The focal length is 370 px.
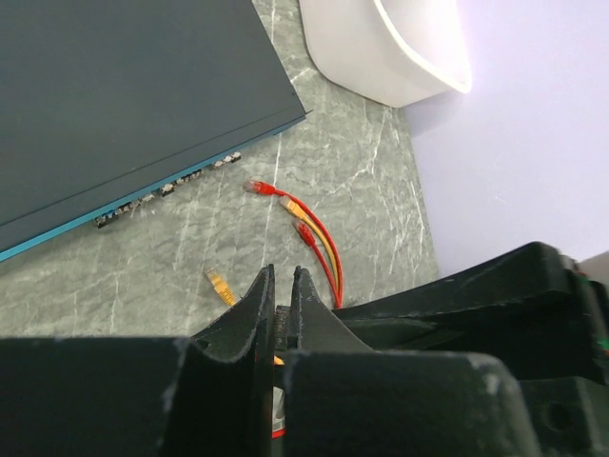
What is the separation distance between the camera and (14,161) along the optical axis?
0.252 m

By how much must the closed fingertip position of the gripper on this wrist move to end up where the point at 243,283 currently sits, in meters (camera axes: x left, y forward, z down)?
(0.062, 0.270, 0.041)

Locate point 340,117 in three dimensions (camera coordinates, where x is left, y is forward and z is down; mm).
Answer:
(-62, 623, -190)

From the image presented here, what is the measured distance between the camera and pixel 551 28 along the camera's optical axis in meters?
0.650

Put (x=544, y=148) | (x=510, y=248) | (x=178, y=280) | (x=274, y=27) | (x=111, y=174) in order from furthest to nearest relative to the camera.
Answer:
1. (x=510, y=248)
2. (x=544, y=148)
3. (x=274, y=27)
4. (x=178, y=280)
5. (x=111, y=174)

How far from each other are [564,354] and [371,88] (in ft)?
1.964

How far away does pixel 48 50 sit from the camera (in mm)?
281

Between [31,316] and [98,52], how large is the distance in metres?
0.218

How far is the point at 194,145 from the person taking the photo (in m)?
0.358

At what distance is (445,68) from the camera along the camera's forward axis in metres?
0.729

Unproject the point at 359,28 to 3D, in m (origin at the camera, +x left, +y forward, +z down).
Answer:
(-0.077, 0.511, -0.280)

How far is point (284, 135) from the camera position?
0.516 m

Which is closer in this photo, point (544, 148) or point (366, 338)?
point (366, 338)

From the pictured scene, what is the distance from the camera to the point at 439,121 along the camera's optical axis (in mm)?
793

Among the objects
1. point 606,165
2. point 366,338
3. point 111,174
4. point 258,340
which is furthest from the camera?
point 606,165

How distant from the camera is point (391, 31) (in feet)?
1.591

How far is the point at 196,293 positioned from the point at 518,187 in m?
0.621

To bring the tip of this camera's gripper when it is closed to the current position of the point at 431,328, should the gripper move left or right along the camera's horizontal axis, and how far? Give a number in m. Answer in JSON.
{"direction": "right", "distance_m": 0.059}

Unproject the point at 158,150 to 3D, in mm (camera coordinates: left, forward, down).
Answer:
(129, 330, -71)

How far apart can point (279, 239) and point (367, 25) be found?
31.4 cm

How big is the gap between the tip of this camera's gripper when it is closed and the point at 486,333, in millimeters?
85

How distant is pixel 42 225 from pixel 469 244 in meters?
0.727

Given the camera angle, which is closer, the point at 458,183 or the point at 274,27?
the point at 274,27

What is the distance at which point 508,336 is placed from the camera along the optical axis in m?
0.144

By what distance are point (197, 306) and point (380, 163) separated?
447mm

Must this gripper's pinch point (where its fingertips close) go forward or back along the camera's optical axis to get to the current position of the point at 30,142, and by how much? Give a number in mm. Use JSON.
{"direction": "forward", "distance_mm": 112}

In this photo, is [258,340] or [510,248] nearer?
[258,340]
